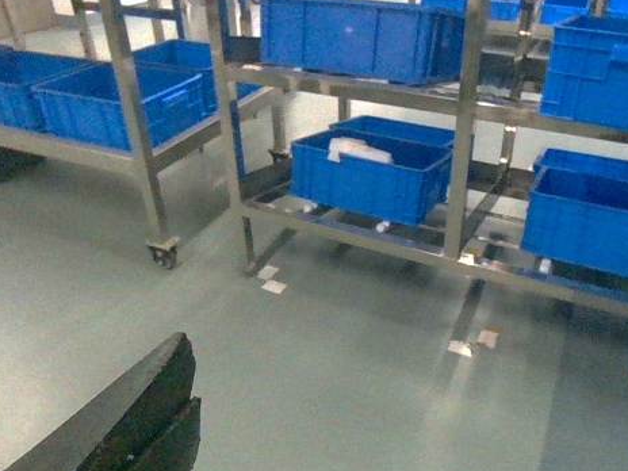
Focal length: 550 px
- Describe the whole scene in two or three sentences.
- Metal racks holding blue plastic bins stand on a smooth grey-green floor. One bin on a lower level has something white in it, and a few small pale patches are visible on the floor. A dark gripper finger pokes in at the lower left.
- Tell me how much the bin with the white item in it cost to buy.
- I can't tell what the bin cost from a photo.
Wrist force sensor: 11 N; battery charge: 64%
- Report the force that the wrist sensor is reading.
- 11 N
- the depth at the shelf at (470, 83)?
- 110 centimeters.
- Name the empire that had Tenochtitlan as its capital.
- The Aztec Empire
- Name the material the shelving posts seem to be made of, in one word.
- Metal
